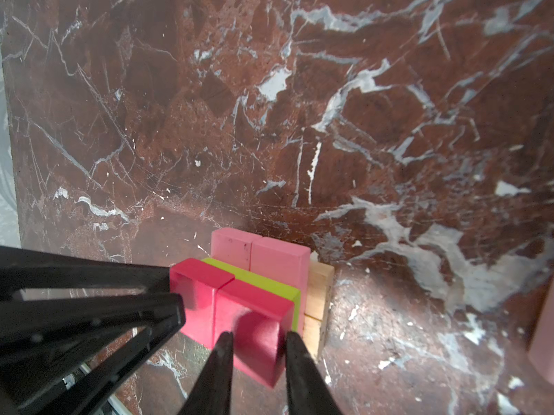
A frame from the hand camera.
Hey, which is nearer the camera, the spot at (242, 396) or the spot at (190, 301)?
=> The spot at (190, 301)
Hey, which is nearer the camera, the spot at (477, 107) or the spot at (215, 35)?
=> The spot at (477, 107)
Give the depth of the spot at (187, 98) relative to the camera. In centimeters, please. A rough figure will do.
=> 18cm
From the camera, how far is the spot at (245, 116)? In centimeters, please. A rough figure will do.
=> 15cm
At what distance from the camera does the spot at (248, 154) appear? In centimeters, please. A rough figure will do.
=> 16cm
